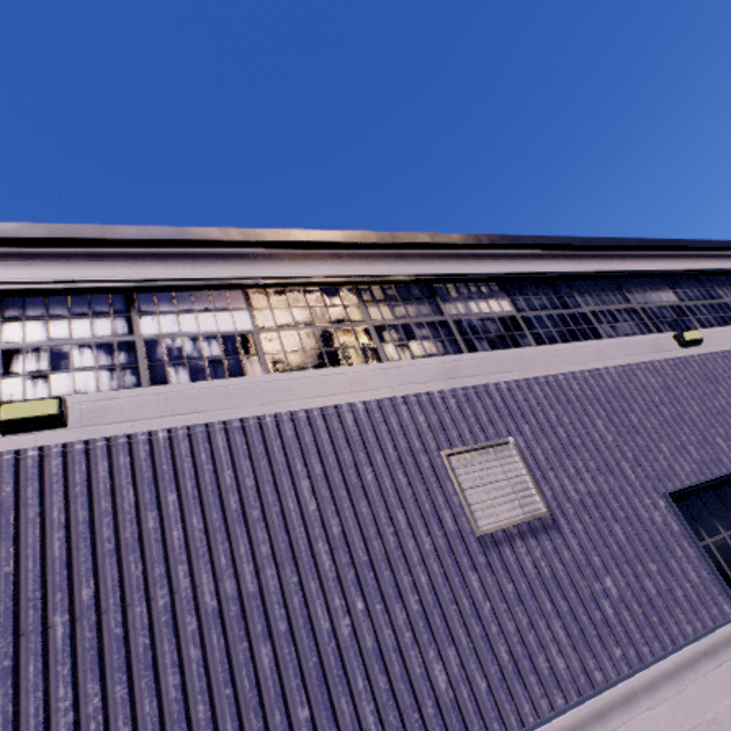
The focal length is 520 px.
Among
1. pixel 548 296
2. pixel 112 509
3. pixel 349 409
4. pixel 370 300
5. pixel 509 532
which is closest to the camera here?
pixel 112 509

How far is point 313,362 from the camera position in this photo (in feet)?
20.7

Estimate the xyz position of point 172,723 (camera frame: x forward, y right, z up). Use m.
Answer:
(3.78, -1.35, -2.55)

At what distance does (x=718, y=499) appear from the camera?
6500mm

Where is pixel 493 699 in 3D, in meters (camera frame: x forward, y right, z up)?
(4.28, 1.10, -2.87)

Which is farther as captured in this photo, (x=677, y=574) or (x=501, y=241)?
(x=501, y=241)

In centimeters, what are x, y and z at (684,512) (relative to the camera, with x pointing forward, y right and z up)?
(622, 410, -189)

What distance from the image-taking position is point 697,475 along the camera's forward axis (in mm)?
6479

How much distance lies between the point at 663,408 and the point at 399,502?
14.6 ft

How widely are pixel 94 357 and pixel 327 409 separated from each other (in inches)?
94.5

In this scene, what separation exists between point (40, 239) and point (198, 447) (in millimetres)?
3039

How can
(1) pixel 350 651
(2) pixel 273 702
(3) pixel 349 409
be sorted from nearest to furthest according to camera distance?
1. (2) pixel 273 702
2. (1) pixel 350 651
3. (3) pixel 349 409

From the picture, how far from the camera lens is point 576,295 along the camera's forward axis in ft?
28.1

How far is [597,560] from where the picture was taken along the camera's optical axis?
535 centimetres

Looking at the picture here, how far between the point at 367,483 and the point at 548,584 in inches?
83.3

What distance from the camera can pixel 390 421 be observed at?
5.85 m

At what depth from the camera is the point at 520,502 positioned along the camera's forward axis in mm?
5551

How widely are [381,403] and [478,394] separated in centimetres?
130

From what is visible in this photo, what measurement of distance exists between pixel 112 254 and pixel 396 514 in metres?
4.37

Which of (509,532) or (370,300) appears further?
(370,300)

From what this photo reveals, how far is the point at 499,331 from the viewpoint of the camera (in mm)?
7495

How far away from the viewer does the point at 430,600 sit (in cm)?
470

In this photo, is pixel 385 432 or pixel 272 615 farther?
pixel 385 432
